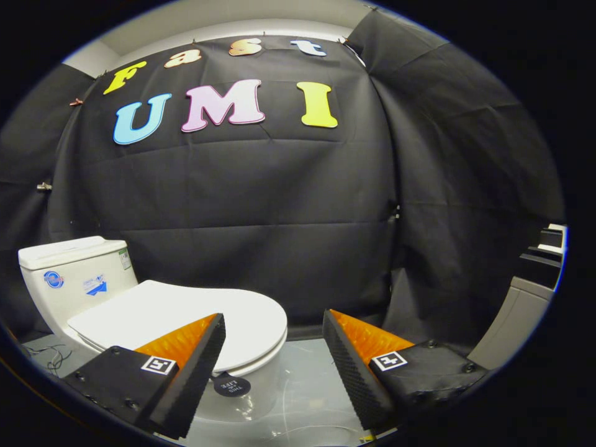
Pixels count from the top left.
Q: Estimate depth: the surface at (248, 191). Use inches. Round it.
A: Maybe 29 inches.
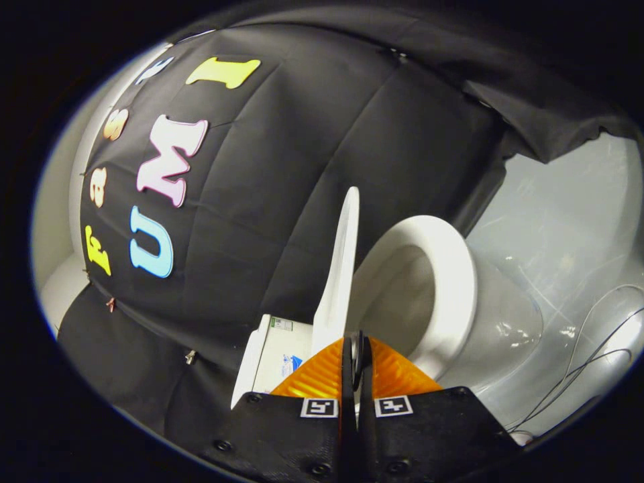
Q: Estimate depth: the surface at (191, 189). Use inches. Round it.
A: Maybe 26 inches.
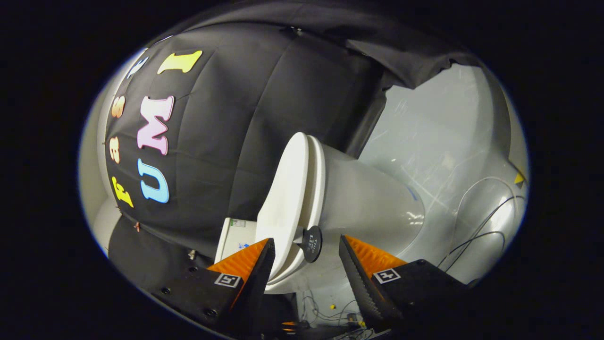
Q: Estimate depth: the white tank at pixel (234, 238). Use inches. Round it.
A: Maybe 15 inches.
